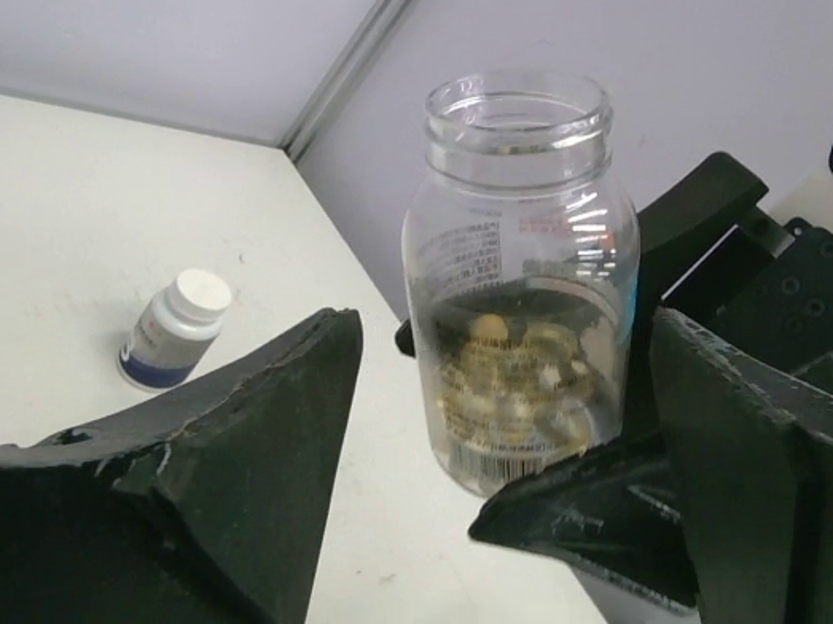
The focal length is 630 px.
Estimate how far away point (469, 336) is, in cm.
11.9
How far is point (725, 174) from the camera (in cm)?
20.1
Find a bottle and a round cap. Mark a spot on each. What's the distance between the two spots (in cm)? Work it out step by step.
Bottle: at (177, 325), depth ≈ 41.9 cm
Round cap: at (199, 296), depth ≈ 42.3 cm
Difference across the image ≈ 2.3 cm
Depth difference = 42.3 - 41.9 = 0.4 cm
Distance = sqrt(difference across the image^2 + depth difference^2) = sqrt(2.3^2 + 0.4^2) = 2.3 cm
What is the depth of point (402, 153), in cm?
79.0
